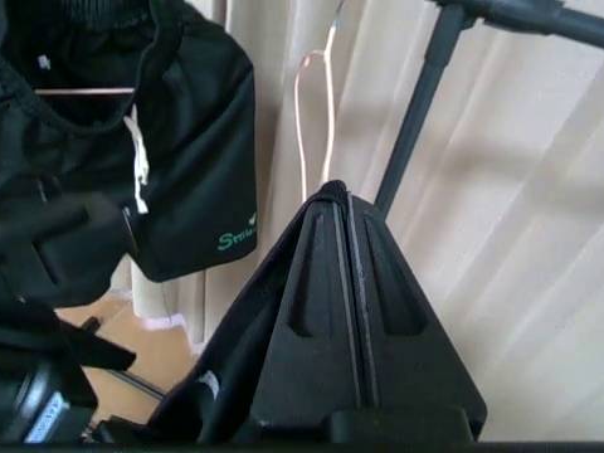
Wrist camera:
How far off is the spot at pixel x=491, y=291 from the spot at pixel x=121, y=25 (cm)?
=> 74.4 centimeters
The spot at pixel x=210, y=117 or the spot at pixel x=198, y=291: which one is nearer the camera?
=> the spot at pixel x=210, y=117
For this image, is the camera closer to the spot at pixel x=459, y=194 or not, when compared with the spot at pixel x=464, y=43?
=> no
Of the two, the spot at pixel x=386, y=130 and the spot at pixel x=121, y=25, which one is farther back?
=> the spot at pixel x=386, y=130
